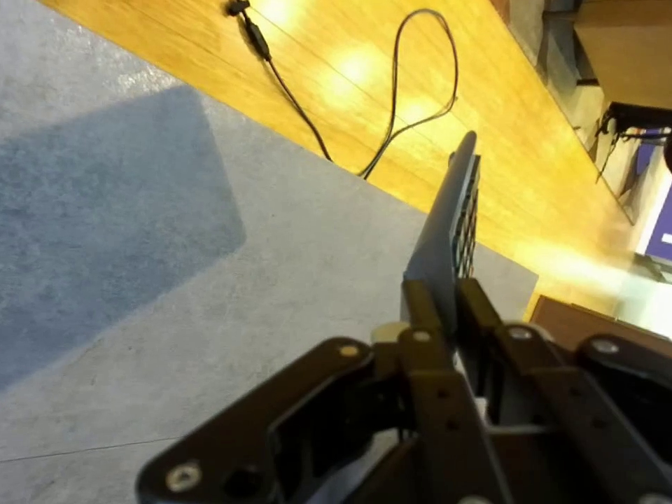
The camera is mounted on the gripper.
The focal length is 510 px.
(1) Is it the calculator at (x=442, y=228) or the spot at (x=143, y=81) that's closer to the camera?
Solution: The calculator at (x=442, y=228)
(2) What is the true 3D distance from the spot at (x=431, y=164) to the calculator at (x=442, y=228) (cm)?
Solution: Around 173.8 cm
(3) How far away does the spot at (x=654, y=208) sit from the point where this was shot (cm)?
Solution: Around 531.8 cm
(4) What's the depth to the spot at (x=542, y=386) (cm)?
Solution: Around 9.8 cm
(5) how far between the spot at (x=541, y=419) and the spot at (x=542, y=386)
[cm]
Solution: Around 0.6 cm
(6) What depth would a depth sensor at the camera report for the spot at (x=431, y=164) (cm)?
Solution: Around 185.6 cm
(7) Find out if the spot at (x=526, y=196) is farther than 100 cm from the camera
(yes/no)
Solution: Yes
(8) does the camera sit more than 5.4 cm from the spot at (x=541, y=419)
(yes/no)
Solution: Yes
